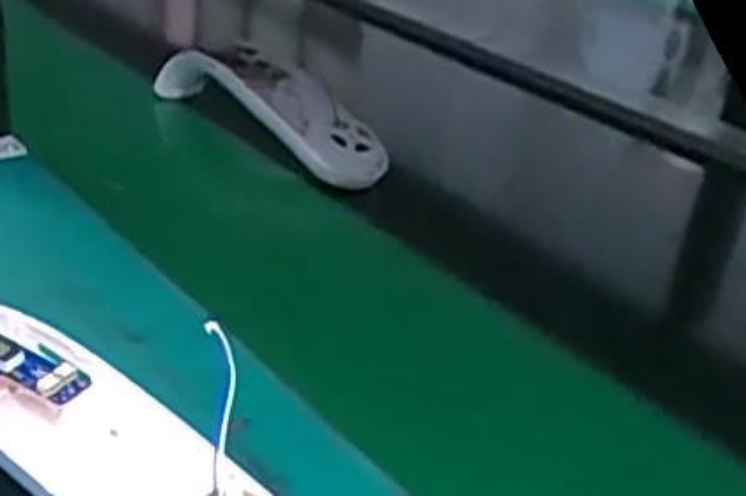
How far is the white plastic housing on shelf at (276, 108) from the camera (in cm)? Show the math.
Opposite edges: (171, 55), (389, 169)
Physical size ≈ 16.4 cm
Apparent size = √((389 − 171)² + (169 − 55)²) = 246 px
Focal length ≈ 1020 px
Depth = focal length × physical size / apparent size = 1020 × 16.4 / 246 = 68.0 cm
